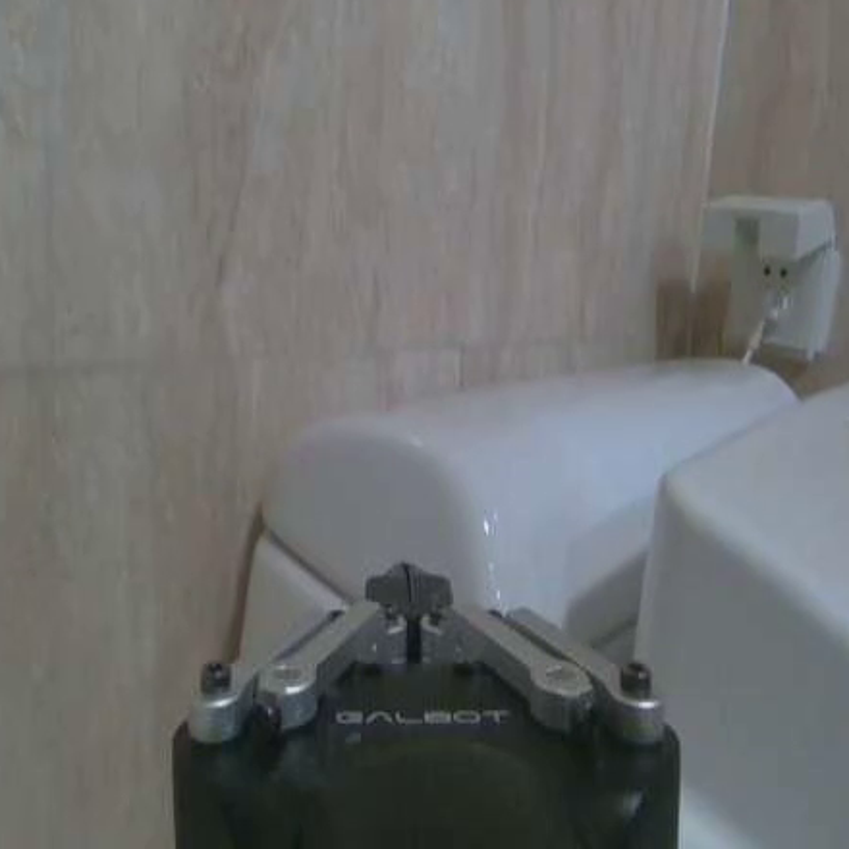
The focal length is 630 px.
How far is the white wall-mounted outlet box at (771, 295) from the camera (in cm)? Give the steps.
Physical size ≈ 15.3 cm
Opposite edges: (771, 199), (771, 348)
Size in the image = 348 - 199 = 149 px
Distance = focal length * physical size / size in the image = 630 * 15.3 / 149 = 64.7 cm
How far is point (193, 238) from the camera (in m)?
0.305
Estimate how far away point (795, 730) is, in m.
0.176
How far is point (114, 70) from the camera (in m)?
0.269
